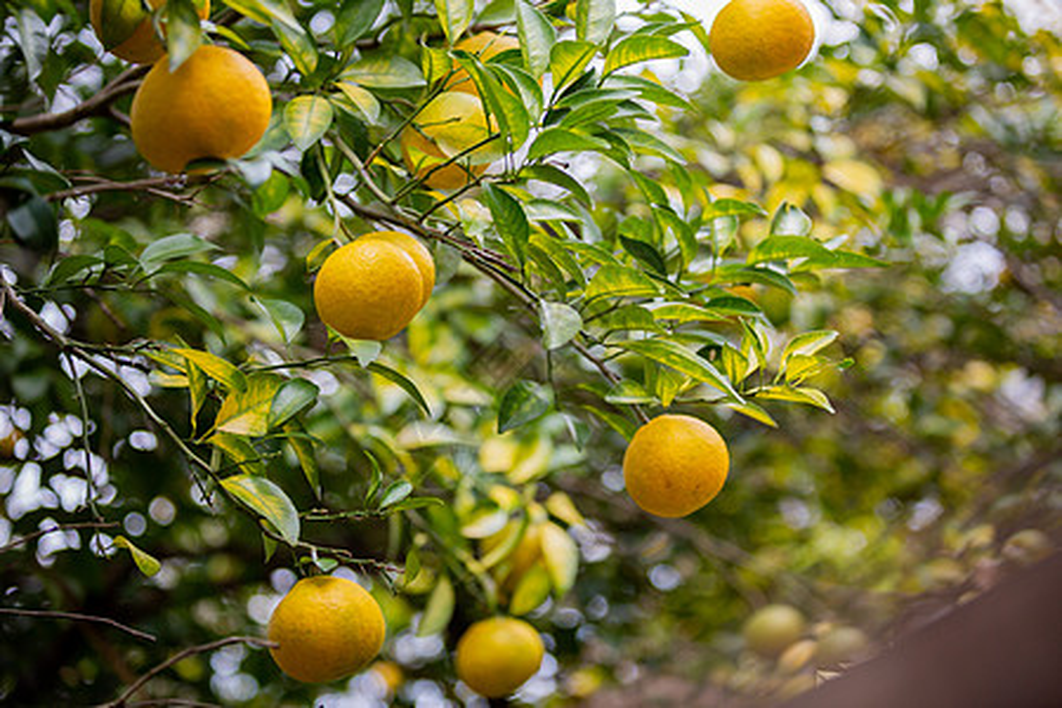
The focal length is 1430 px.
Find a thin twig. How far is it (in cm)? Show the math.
Position in the image: (86, 440)
Edge pixels: (69, 352), (97, 520)
Size in pixels = √((97 - 69)² + (520 - 352)²) = 170 px
Real size ≈ 10.3 cm
Depth = focal length · real size / size in pixels = 1430 · 10.3 / 170 = 86.6 cm
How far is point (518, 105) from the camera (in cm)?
77.2
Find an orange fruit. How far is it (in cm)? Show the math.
Position in the image: (201, 109)
Edge pixels: (133, 138), (265, 83)
Size in pixels = √((265 - 133)² + (138 - 83)²) = 143 px
Real size ≈ 7.2 cm
Depth = focal length · real size / size in pixels = 1430 · 7.2 / 143 = 72.0 cm
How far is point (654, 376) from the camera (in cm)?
87.8
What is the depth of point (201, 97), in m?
0.712
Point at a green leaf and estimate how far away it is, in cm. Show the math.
Position in the image: (680, 362)
Edge pixels: (617, 343), (739, 395)
Size in pixels = √((739 - 617)² + (395 - 343)²) = 133 px
Real size ≈ 7.4 cm
Depth = focal length · real size / size in pixels = 1430 · 7.4 / 133 = 79.6 cm
